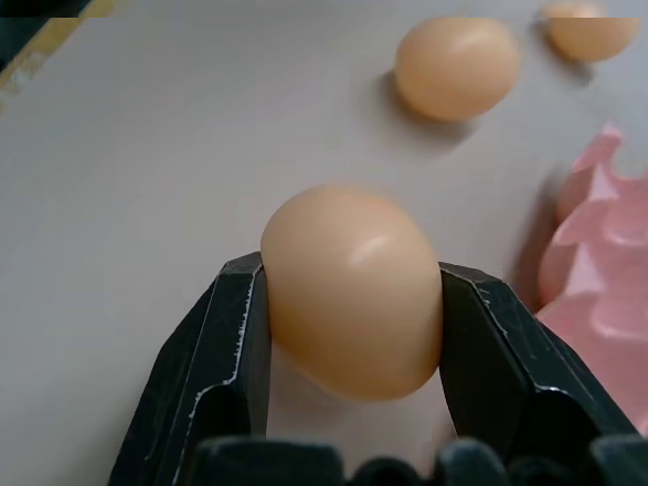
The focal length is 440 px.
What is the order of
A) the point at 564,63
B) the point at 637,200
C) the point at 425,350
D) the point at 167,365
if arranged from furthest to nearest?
1. the point at 564,63
2. the point at 637,200
3. the point at 425,350
4. the point at 167,365

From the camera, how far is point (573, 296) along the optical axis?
11.4cm

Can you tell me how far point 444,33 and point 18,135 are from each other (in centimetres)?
13.2

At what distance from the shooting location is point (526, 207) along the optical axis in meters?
0.17

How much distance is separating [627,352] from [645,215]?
7.1 centimetres

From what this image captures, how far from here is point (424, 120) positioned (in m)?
0.17

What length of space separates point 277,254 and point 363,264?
0.02 meters

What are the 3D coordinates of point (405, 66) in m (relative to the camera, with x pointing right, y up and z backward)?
(0.029, 0.063, -0.156)

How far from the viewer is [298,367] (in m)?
0.09

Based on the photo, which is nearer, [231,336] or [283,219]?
[231,336]

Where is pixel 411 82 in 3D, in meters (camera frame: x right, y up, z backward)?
(0.031, 0.058, -0.157)

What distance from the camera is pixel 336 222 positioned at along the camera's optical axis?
85mm

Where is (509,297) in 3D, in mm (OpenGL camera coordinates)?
(31, -9, -73)

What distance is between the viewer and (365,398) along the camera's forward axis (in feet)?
0.28

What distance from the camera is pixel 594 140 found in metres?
0.17

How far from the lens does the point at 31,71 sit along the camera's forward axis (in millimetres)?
116

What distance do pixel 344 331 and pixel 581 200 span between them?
0.396 ft

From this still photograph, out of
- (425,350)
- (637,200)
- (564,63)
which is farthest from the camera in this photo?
(564,63)

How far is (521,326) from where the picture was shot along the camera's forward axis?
0.221 feet

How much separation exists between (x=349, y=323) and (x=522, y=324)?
0.03 metres

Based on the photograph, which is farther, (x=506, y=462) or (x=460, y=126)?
(x=460, y=126)

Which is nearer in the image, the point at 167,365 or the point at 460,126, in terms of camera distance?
the point at 167,365

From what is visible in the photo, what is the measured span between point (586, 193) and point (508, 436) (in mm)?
122
